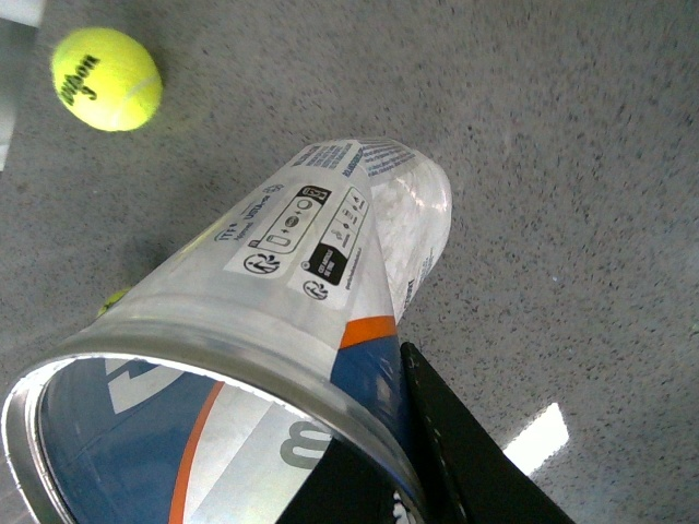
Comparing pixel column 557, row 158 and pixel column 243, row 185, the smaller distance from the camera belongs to pixel column 557, row 158.
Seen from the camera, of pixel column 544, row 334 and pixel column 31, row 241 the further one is pixel column 31, row 241.
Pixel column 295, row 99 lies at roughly 0.315m from the camera.
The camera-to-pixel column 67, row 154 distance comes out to 0.389m.
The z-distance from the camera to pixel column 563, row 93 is 0.261m.
